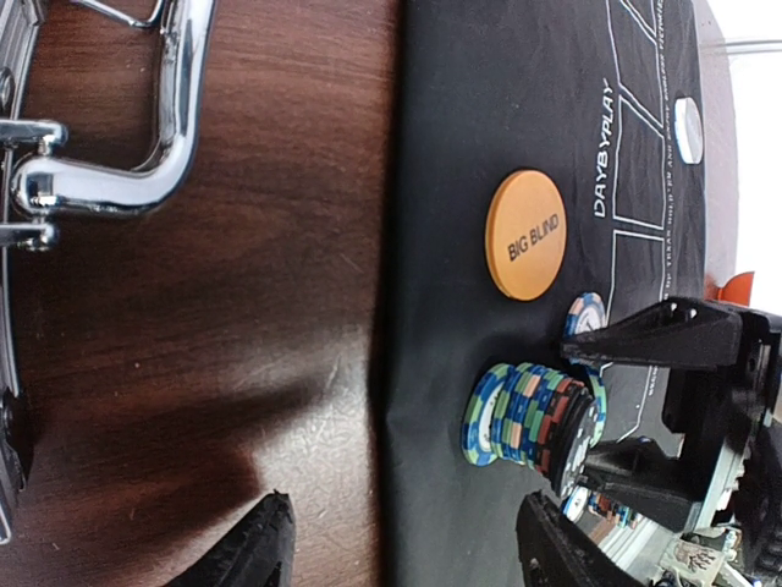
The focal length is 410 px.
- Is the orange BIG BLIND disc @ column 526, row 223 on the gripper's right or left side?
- Right, judging by the image.
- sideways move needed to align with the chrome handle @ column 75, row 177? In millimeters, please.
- I'd say 53 millimeters to the left.
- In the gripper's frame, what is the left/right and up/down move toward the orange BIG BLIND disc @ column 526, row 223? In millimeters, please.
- Move the gripper 42 millimeters to the right and 54 millimeters up.
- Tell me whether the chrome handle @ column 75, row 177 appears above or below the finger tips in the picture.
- The chrome handle @ column 75, row 177 appears above the finger tips in the picture.
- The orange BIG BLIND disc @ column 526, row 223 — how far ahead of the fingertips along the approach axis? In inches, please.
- About 3.1 inches, forward only.
